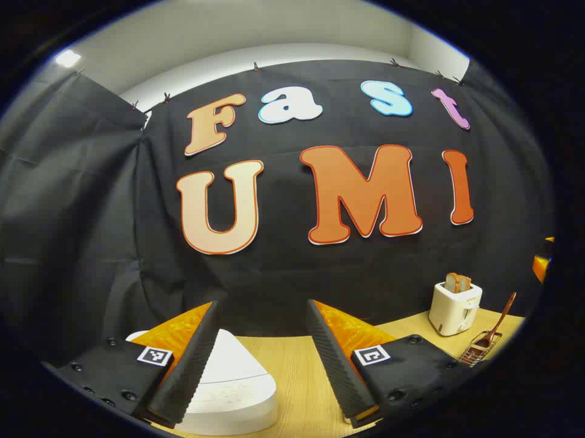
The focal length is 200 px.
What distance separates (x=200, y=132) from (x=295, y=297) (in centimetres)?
80.3

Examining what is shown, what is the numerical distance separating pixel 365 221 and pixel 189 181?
0.619 metres

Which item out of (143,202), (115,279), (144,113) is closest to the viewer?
(115,279)

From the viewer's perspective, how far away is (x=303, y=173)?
57.0 cm

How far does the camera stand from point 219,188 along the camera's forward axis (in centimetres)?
61.1

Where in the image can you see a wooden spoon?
(499, 317)

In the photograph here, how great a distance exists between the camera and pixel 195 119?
2.318 ft

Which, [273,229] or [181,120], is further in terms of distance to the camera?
[181,120]

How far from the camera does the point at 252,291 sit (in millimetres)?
580

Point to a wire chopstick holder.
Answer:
[476, 354]

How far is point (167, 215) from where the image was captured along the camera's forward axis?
689mm

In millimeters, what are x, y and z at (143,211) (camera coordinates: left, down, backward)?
(652, -43, -679)

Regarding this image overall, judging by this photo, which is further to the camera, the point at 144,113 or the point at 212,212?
the point at 144,113

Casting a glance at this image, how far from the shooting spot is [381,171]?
0.564 meters

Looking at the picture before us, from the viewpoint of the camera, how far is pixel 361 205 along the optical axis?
54.7 centimetres

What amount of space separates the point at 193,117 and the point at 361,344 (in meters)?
1.018

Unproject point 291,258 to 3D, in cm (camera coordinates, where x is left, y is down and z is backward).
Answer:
(0.1, 13.2, -56.6)

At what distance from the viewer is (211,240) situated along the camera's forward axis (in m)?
0.590

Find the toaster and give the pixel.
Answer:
(455, 307)

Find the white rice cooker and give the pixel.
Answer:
(237, 380)

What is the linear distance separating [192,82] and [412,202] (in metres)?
1.426
